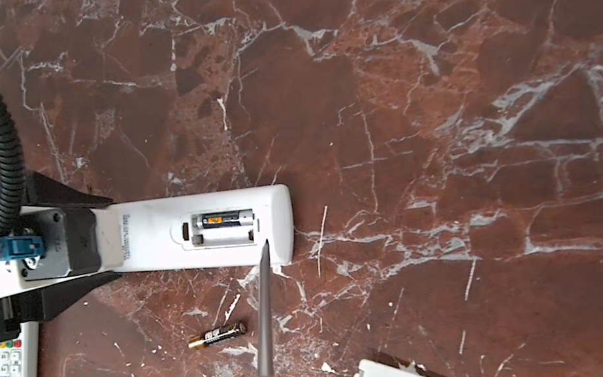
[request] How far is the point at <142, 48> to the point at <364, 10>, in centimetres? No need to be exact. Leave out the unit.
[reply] 20
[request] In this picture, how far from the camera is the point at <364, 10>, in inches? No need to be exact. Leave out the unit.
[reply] 13
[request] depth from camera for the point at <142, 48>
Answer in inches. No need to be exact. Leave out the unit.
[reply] 16
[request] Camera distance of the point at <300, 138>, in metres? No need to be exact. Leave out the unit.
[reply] 0.32
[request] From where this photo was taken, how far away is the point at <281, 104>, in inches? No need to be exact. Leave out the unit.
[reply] 13
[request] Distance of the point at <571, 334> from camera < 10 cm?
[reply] No.
